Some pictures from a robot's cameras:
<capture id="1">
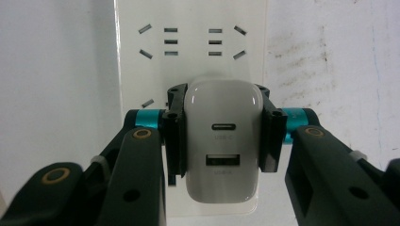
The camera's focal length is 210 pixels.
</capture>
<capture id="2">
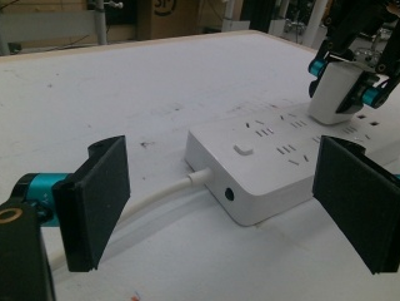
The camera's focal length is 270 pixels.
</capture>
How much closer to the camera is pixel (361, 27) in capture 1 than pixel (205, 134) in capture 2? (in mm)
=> 62
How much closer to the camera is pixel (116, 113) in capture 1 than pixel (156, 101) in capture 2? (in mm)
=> 162
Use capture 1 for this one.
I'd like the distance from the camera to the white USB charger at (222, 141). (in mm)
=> 88
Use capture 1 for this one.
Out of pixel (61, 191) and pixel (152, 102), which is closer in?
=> pixel (61, 191)
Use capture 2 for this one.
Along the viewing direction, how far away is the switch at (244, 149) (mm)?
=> 197
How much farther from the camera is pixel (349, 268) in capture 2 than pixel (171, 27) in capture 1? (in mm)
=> 54
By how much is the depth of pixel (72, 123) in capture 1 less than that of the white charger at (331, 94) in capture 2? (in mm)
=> 90
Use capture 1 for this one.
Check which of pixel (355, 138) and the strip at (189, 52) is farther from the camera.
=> pixel (355, 138)
